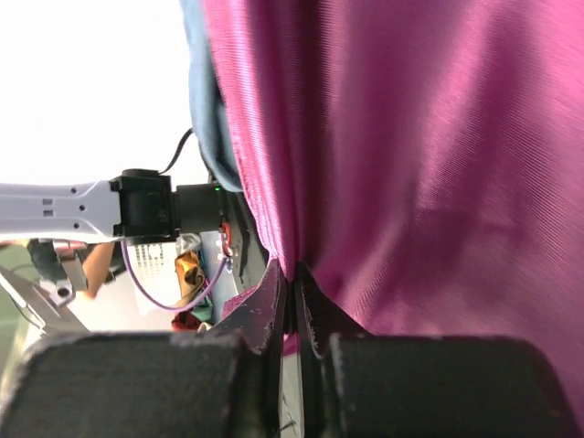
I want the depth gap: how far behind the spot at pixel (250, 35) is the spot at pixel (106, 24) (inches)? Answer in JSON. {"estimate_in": 17.4}
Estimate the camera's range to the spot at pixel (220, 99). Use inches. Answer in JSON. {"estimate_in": 9.5}
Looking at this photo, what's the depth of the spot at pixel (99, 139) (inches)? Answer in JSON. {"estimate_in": 26.2}
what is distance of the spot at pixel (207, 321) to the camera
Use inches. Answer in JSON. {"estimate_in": 28.4}
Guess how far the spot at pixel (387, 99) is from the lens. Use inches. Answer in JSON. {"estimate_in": 5.1}
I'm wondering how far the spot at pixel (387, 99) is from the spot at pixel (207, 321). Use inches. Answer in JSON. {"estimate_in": 26.5}
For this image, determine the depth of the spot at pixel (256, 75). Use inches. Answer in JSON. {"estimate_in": 4.5}
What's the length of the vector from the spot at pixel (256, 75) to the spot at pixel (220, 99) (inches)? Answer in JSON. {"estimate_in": 5.4}
